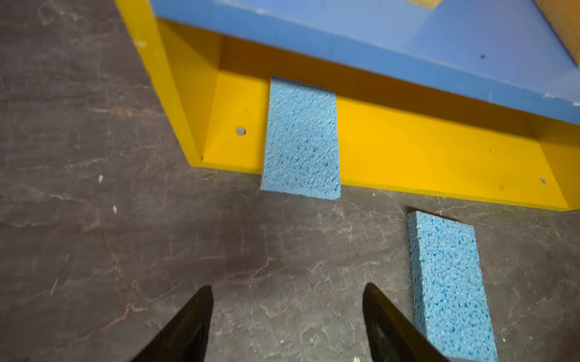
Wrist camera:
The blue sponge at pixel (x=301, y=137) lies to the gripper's right.
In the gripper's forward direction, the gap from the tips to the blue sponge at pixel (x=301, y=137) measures 139 mm.
